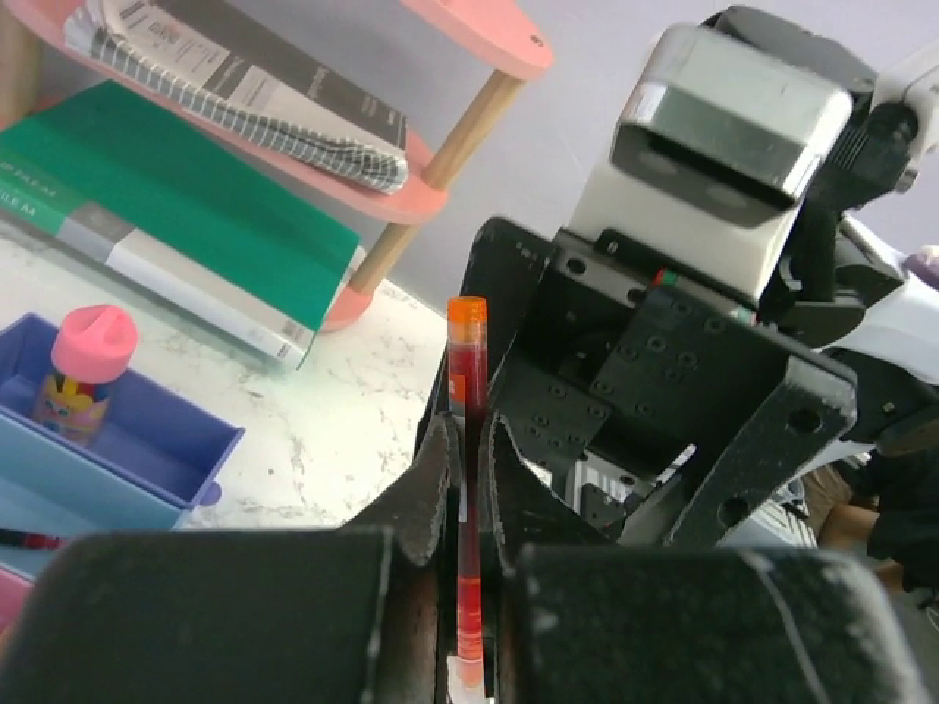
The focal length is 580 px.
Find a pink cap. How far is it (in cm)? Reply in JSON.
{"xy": [96, 341], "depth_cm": 34.7}
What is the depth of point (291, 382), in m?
0.583
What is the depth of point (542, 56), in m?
0.482
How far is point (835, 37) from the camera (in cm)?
60.7
